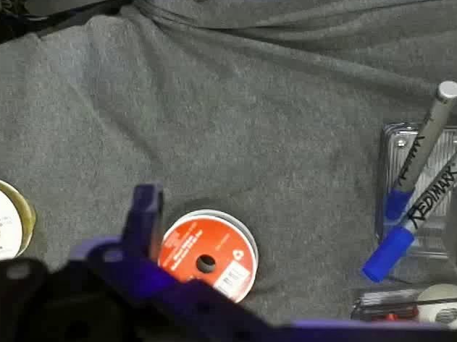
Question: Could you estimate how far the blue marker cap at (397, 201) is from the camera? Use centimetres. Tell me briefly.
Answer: Around 44.3 cm.

